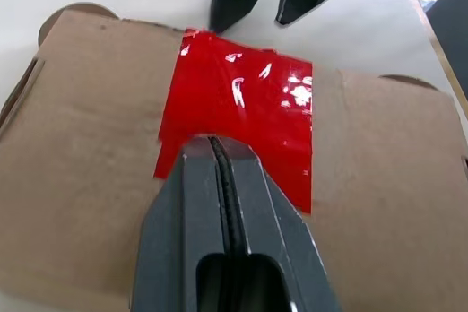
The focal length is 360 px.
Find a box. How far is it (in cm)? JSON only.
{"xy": [40, 214], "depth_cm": 8.9}
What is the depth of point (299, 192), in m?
0.101
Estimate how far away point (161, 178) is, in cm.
10.0
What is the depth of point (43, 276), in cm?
8.3
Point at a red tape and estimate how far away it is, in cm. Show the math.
Pixel: (247, 95)
Endpoints: (167, 101), (311, 135)
Apparent size = √((311 - 167)² + (135 - 101)²) = 148 px
Real size ≈ 4.6 cm
Depth = focal length × real size / apparent size = 360 × 4.6 / 148 = 11.2 cm
